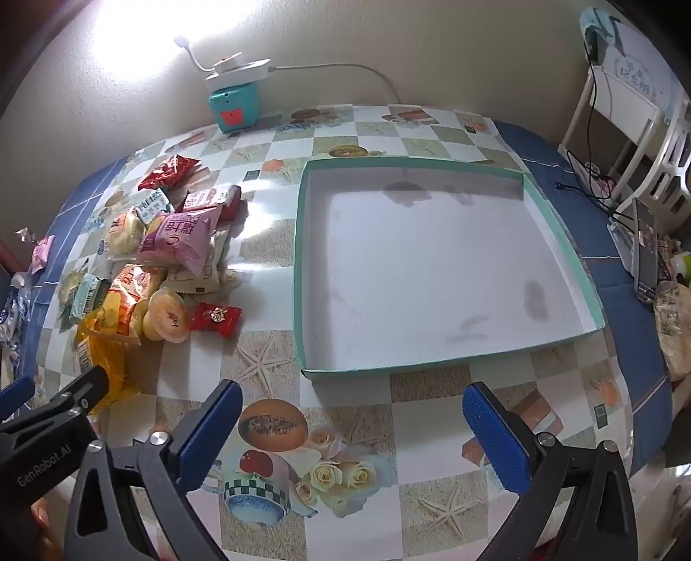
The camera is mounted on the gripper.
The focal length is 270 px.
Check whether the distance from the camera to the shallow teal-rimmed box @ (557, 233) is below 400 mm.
yes
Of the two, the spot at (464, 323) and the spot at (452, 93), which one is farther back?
the spot at (452, 93)
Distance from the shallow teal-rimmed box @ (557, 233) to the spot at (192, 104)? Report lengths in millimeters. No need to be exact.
661 mm
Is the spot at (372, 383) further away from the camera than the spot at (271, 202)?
no
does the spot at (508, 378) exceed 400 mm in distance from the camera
no
